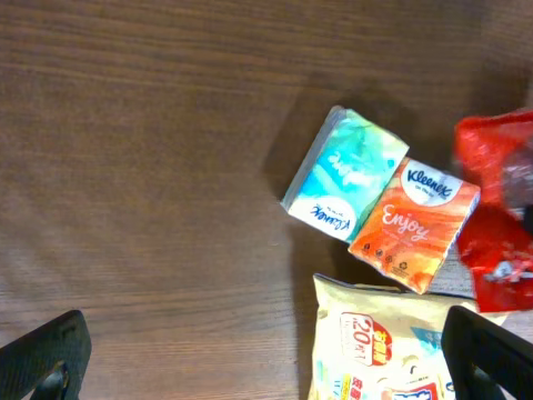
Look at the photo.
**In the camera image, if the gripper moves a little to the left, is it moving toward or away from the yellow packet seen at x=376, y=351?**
away from

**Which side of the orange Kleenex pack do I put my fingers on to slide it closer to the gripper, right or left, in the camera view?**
right

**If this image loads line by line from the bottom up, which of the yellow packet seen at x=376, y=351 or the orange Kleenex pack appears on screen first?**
the yellow packet

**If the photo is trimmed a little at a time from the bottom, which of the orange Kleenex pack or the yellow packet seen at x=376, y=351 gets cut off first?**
the yellow packet

